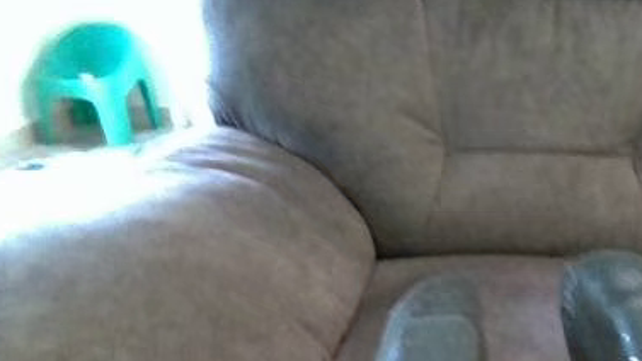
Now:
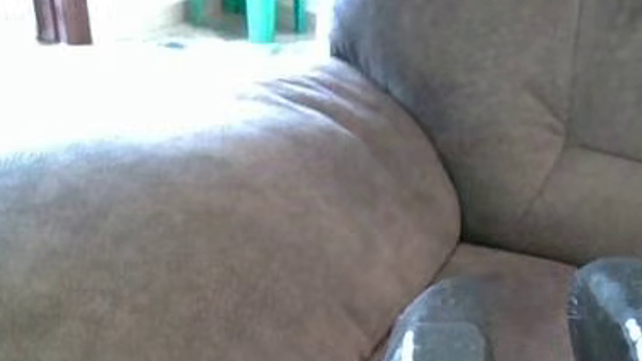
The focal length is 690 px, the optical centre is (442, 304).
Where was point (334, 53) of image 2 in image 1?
[220, 122]
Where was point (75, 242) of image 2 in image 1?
[59, 308]
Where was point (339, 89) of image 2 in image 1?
[235, 149]
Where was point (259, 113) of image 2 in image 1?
[174, 180]
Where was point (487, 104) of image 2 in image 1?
[370, 133]
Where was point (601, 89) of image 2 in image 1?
[464, 98]
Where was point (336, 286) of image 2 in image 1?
[288, 306]
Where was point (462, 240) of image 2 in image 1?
[379, 257]
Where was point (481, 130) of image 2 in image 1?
[370, 157]
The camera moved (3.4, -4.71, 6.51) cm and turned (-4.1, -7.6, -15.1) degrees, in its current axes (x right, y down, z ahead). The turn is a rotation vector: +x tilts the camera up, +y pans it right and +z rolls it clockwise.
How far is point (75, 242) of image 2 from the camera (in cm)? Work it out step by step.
Same point in image 1: (59, 308)
Lens distortion: small
With the camera's turn undone = (59, 308) rotated by (4.1, 7.6, 15.1) degrees = (186, 177)
Disparity in x = 186 - 75 = 111 px
Pixels from centre = 186 - 442 = -256 px
Depth = (focal length * move right - pixels from centre * move ahead) / disparity = (690 * 3.4 - (-256) * 6.51) / 111 = (2346 - (-1666.56)) / 111 = 4012.56 / 111 = 36.1 cm
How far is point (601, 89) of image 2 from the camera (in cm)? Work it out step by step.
Same point in image 1: (464, 98)
Lens distortion: small
With the camera's turn undone = (464, 98) rotated by (4.1, 7.6, 15.1) degrees = (619, 65)
Disparity in y = 65 - 89 = -24 px
Pixels from centre = 65 - 304 = -239 px
Depth = (focal length * move down - pixels from centre * move ahead) / disparity = (690 * (-4.71) - (-239) * 6.51) / (-24) = (-3249.9 - (-1555.89)) / (-24) = -1694.01 / (-24) = 70.6 cm
